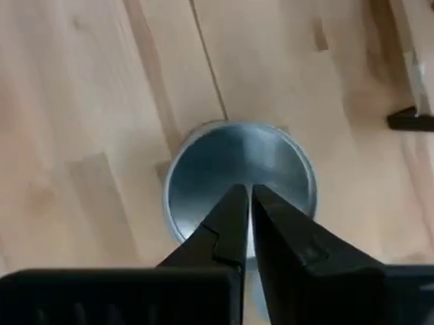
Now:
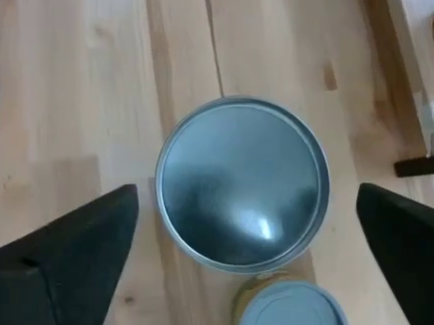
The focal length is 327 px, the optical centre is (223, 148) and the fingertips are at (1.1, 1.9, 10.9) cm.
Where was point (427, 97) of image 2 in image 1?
[417, 57]
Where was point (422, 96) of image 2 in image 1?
[412, 56]
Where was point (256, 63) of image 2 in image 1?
[244, 34]
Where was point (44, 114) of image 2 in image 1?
[45, 120]
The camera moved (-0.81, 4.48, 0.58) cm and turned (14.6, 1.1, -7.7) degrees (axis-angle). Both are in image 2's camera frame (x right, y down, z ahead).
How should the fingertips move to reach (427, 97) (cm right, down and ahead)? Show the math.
In image 1: (417, 57)
Lens distortion: small
With the camera's turn undone = (417, 57) rotated by (-14.6, -1.1, 7.7) degrees = (408, 168)
Shift in y = 168 - 97 = 71 px
Pixels from centre = 168 - 148 = 20 px
Depth = (focal length * move down - pixels from centre * move ahead) / shift = (327 * 4.48 - 20 * 0.58) / 71 = (1464.96 - 11.6) / 71 = 1453.36 / 71 = 20.5 cm
Right of the camera = (x - centre x) * depth / focal length = (427 - 223) * 20.5 / 327 = 12.8 cm
Down from the camera = (y - centre y) * depth / focal length = (97 - 148) * 20.5 / 327 = -3.2 cm
Offset = (right, down, depth) - fingertips = (12.8, -3.2, 20.5) - (1.1, 1.9, 10.9) = (11.7, -5.1, 9.6) cm
Would closing now pinch that exact spot? no
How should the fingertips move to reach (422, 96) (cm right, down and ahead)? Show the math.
In image 1: (412, 56)
Lens distortion: small
With the camera's turn undone = (412, 56) rotated by (-14.6, -1.1, 7.7) degrees = (403, 166)
Shift in y = 166 - 96 = 70 px
Pixels from centre = 166 - 148 = 18 px
Depth = (focal length * move down - pixels from centre * move ahead) / shift = (327 * 4.48 - 18 * 0.58) / 70 = (1464.96 - 10.44) / 70 = 1454.52 / 70 = 20.8 cm
Right of the camera = (x - centre x) * depth / focal length = (422 - 223) * 20.8 / 327 = 12.7 cm
Down from the camera = (y - centre y) * depth / focal length = (96 - 148) * 20.8 / 327 = -3.3 cm
Offset = (right, down, depth) - fingertips = (12.7, -3.3, 20.8) - (1.1, 1.9, 10.9) = (11.6, -5.2, 9.9) cm
Would closing now pinch that exact spot? no
